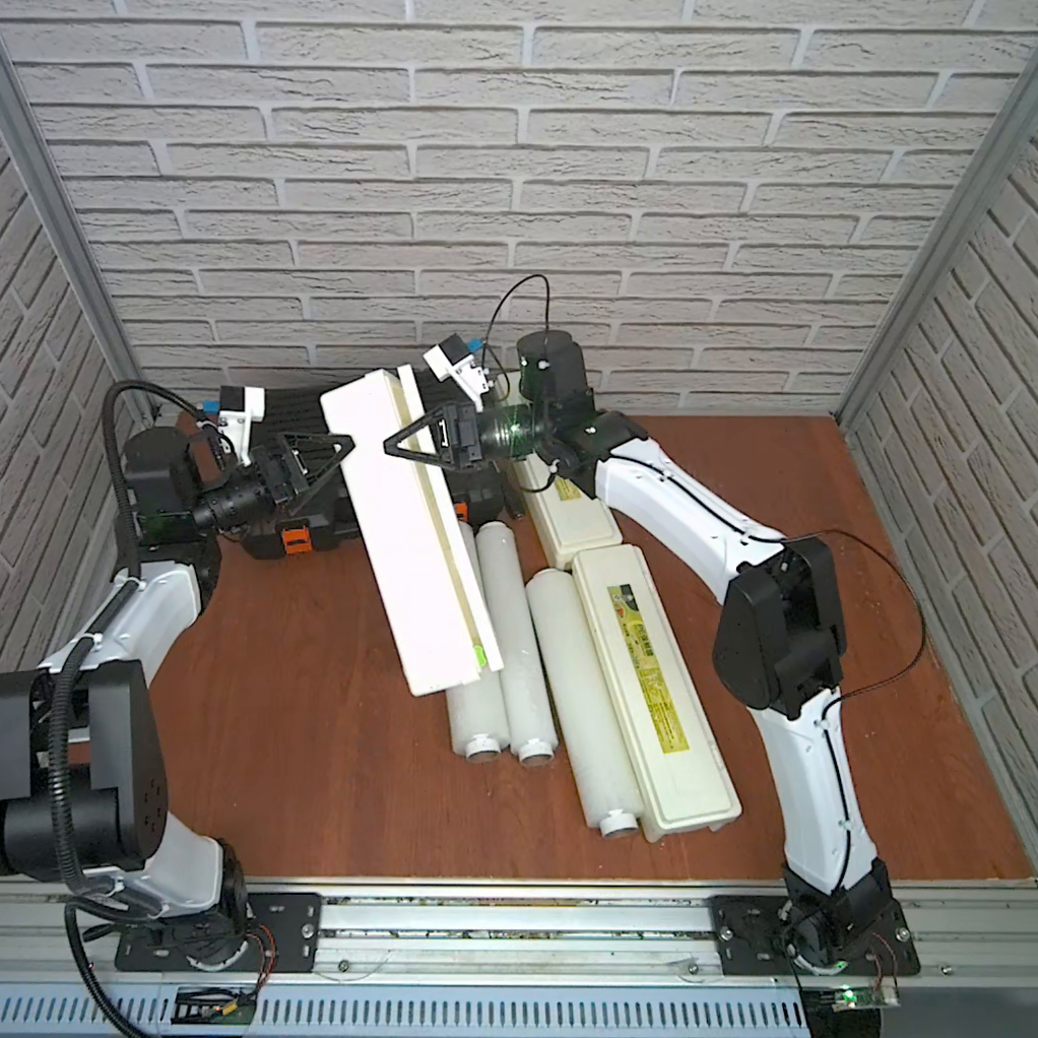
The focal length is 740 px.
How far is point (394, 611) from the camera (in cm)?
77.0
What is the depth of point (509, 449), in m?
0.784
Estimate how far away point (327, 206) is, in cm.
99.2
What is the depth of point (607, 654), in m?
0.877
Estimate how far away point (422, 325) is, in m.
1.155
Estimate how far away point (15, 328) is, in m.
0.912
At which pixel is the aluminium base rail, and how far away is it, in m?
(429, 941), 0.769 m
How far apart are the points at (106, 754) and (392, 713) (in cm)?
48.2
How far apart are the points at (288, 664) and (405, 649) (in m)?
0.255
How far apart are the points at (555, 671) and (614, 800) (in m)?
0.168
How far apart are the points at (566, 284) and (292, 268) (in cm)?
40.4
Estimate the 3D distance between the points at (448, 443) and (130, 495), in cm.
30.1
